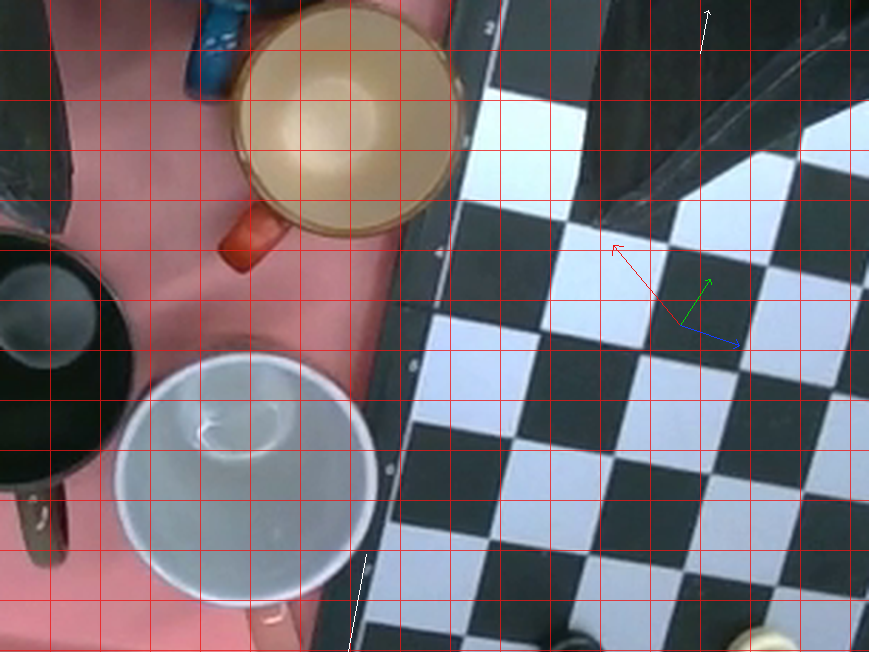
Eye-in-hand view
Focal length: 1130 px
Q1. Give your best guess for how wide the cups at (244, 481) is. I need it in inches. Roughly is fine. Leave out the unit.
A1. 3

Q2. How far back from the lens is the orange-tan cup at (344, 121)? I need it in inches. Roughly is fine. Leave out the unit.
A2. 13

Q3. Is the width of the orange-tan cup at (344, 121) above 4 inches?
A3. no

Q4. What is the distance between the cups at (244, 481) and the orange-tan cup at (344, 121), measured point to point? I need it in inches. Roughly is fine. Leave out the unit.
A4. 5

